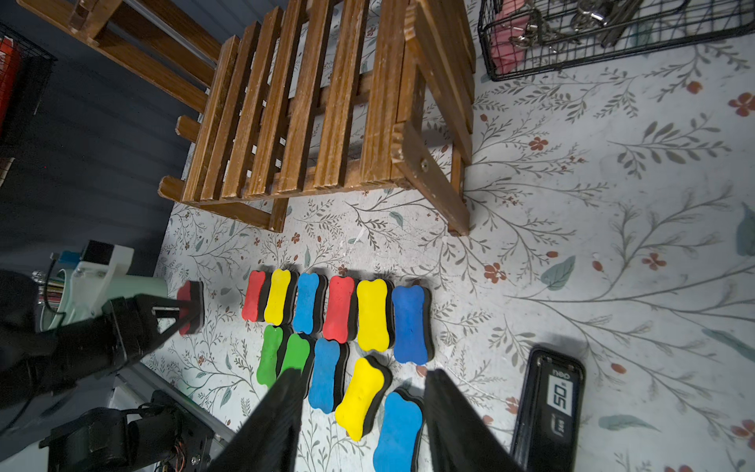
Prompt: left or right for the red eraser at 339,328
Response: Left

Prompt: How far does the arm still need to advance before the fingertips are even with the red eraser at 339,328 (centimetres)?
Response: About 17.0 centimetres

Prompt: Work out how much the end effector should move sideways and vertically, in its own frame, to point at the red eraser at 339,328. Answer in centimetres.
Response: Left 3.3 centimetres, down 14.8 centimetres

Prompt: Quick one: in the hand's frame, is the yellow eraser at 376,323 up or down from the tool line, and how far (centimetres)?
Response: Down 12.6 centimetres

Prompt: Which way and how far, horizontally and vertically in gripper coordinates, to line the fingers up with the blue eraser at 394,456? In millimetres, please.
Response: Right 26 millimetres, down 200 millimetres

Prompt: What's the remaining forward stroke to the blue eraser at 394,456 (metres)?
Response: About 0.072 metres

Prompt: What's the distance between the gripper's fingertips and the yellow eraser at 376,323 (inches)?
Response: About 7.9 inches

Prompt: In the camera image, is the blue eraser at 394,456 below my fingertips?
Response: Yes

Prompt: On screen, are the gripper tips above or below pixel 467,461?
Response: Above

